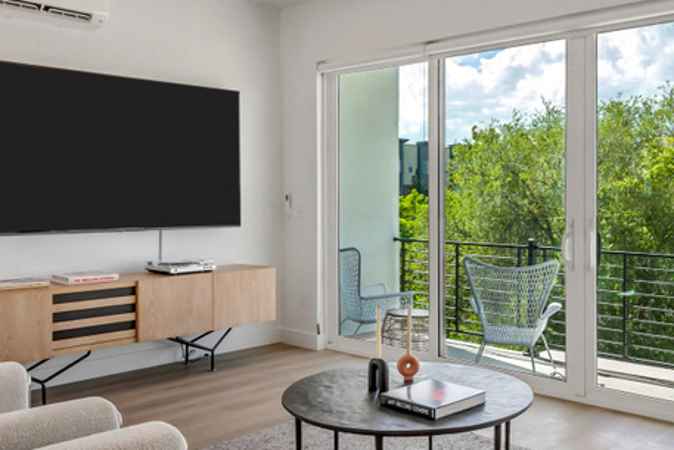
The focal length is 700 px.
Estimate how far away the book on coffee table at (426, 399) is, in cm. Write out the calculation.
Edge pixels: (379, 396), (485, 400)
Physical size ≈ 36.9 cm
Size in the image = √((485 - 379)² + (400 - 396)²) = 106 px
Distance from the camera = focal length · physical size / size in the image = 700 · 36.9 / 106 = 243.7 cm
